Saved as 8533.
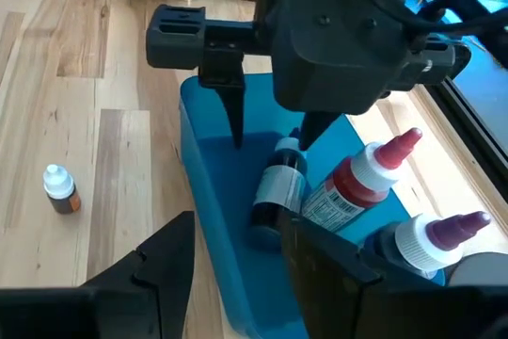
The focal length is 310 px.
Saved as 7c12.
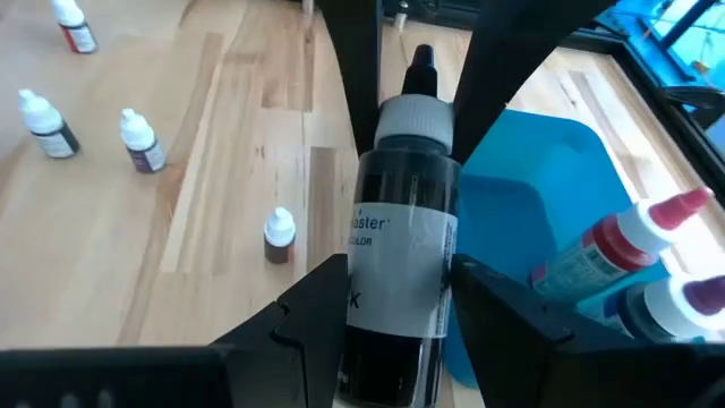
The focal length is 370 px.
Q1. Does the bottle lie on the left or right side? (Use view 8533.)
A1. right

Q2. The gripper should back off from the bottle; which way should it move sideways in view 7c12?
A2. right

